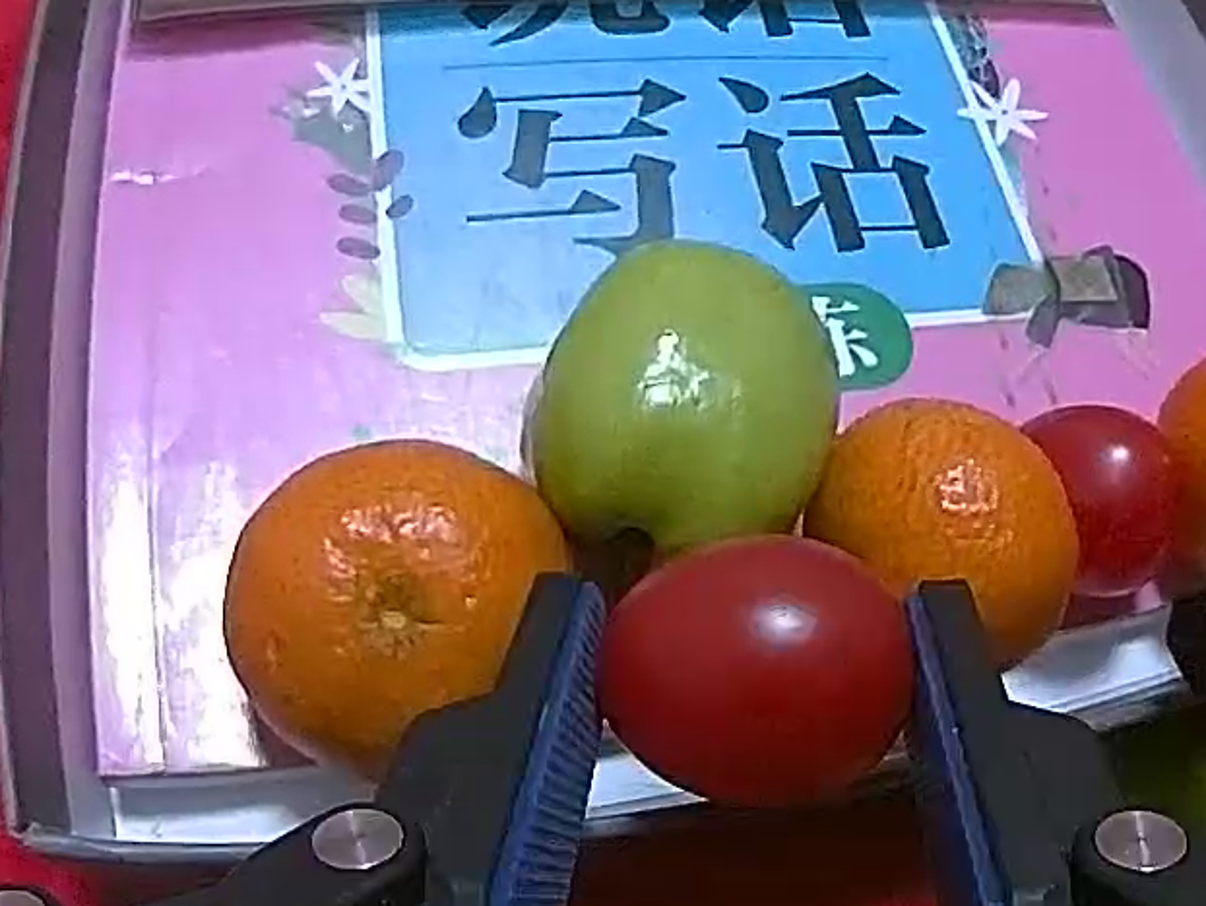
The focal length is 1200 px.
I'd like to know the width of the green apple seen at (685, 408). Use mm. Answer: 36
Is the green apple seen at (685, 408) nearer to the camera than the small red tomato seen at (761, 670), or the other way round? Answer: small red tomato
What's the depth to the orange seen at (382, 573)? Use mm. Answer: 120
